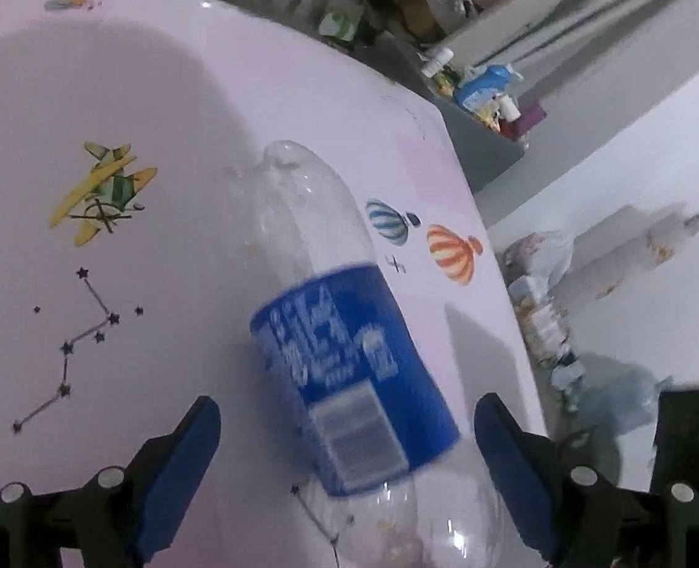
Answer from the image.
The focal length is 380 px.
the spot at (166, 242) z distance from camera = 171 millimeters.
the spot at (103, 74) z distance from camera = 191 millimeters.
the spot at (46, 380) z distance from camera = 108 millimeters.
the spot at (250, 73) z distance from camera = 287 millimeters.
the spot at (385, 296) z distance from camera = 150 millimeters.
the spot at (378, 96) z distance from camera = 418 millimeters.
